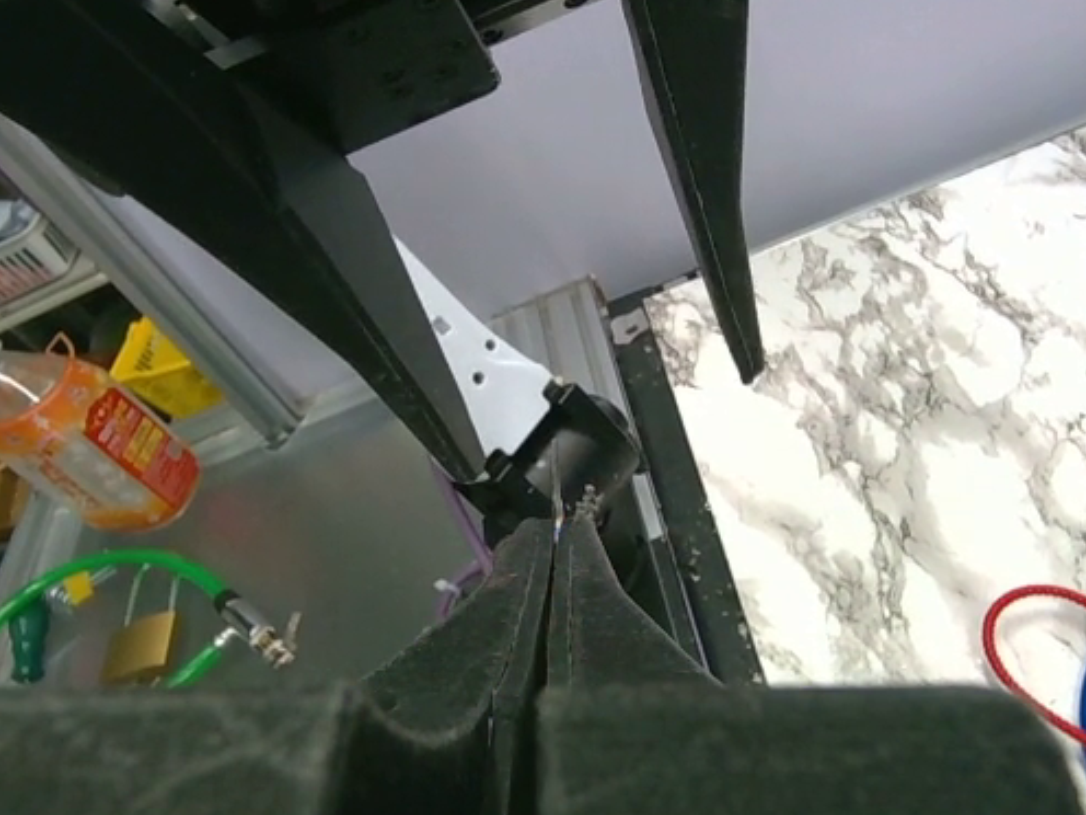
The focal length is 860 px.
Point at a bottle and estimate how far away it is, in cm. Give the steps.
Position in the image: (55, 421)
Opposite edges: (25, 479), (106, 375)
Size in pixels = √((106 - 25)² + (479 - 375)²) = 132 px
Physical size ≈ 10.0 cm
Distance from the camera = focal length · physical size / size in pixels = 860 · 10.0 / 132 = 65.2 cm
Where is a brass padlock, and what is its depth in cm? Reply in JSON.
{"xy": [143, 643], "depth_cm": 61.8}
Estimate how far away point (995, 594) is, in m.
0.444
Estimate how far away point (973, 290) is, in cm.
58.0
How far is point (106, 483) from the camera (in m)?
0.664
